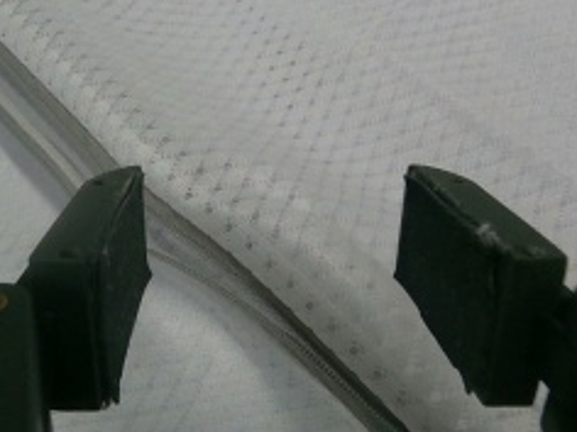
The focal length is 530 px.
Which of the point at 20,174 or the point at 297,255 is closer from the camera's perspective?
the point at 297,255

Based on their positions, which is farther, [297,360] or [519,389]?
[297,360]

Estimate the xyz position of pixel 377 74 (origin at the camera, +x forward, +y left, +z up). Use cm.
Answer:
(18.2, -3.0, 4.9)

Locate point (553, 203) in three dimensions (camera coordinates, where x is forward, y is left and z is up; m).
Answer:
(0.161, -0.076, 0.004)

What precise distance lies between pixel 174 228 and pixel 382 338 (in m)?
0.06

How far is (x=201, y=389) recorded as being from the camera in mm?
142

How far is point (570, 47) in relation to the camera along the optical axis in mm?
184

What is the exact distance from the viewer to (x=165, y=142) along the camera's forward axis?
0.454 feet

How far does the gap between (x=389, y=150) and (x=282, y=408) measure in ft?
0.28

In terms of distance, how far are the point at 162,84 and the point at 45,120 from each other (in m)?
0.04

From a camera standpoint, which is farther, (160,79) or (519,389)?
(160,79)

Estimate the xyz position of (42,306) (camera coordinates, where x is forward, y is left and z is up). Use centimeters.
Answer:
(6.9, 3.3, -1.2)

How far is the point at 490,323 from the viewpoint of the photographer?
78mm

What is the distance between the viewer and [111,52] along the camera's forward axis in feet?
0.53

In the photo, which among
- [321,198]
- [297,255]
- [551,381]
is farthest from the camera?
[321,198]

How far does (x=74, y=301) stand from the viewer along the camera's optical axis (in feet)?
0.23

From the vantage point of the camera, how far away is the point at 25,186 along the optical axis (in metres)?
0.17

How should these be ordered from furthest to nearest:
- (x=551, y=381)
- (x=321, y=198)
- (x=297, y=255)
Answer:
(x=321, y=198) > (x=297, y=255) > (x=551, y=381)

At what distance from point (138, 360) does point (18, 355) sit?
0.09 metres

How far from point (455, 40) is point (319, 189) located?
0.08m

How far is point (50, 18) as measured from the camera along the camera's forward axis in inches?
6.27

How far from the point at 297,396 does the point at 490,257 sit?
8.0 centimetres

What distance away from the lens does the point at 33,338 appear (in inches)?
2.40
